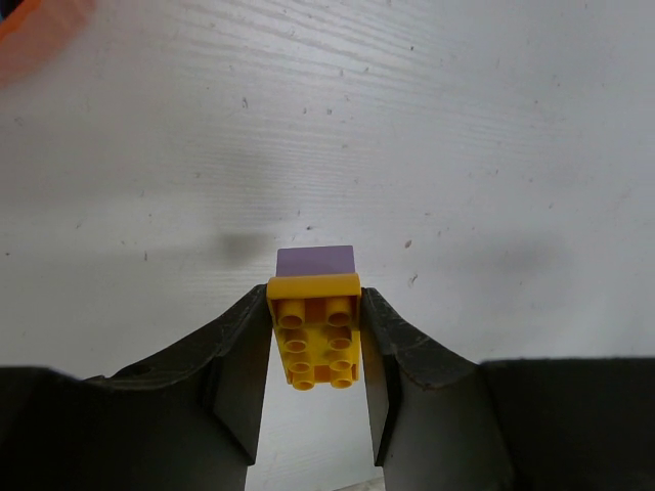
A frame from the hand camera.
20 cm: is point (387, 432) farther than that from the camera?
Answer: Nope.
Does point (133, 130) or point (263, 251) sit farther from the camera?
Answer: Point (263, 251).
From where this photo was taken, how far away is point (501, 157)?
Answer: 26.4 cm.
